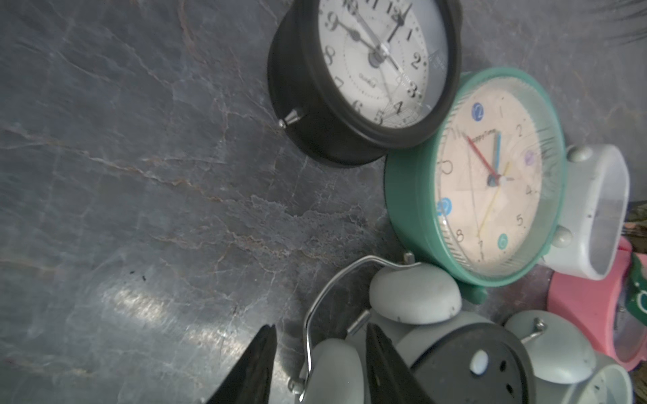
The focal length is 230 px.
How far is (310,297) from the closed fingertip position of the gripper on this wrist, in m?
0.043

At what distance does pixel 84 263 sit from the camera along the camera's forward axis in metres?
0.100

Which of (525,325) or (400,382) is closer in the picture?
(400,382)

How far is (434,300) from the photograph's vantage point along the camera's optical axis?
11.7 cm

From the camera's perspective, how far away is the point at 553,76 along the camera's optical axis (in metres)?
0.207

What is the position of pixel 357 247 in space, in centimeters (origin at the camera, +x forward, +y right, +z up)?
(14.7, 2.3, -2.6)

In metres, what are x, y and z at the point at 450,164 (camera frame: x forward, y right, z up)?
(0.131, 0.074, 0.021)

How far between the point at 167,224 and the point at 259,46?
9.7cm

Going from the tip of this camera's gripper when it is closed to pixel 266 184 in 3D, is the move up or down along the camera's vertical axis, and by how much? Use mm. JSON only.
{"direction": "up", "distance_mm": 60}

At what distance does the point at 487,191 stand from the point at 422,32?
9.7cm

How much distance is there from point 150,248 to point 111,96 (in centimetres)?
6.6

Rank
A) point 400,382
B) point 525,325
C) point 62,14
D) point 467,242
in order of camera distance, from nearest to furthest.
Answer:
point 400,382 → point 62,14 → point 467,242 → point 525,325

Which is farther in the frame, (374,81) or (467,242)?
(467,242)

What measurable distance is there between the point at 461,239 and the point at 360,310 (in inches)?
3.02

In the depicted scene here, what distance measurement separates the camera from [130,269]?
4.16 inches

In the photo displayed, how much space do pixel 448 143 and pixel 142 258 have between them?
0.554 ft

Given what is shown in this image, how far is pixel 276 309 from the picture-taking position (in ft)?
0.429

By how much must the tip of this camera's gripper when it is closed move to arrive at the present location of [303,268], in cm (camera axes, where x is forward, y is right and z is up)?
(4.0, -1.1, 1.4)

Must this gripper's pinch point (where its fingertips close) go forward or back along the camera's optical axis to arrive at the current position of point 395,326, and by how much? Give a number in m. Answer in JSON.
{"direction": "forward", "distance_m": 0.029}

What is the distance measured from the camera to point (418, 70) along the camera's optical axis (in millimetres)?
106

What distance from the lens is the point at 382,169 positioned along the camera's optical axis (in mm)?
150

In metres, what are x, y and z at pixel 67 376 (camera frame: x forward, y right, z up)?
(0.100, -0.113, -0.072)

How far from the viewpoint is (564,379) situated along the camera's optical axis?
15.7cm

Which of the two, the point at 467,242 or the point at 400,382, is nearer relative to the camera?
the point at 400,382

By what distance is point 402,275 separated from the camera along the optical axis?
128 mm

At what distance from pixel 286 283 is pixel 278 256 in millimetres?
16

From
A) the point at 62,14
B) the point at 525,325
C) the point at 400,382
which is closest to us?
the point at 400,382
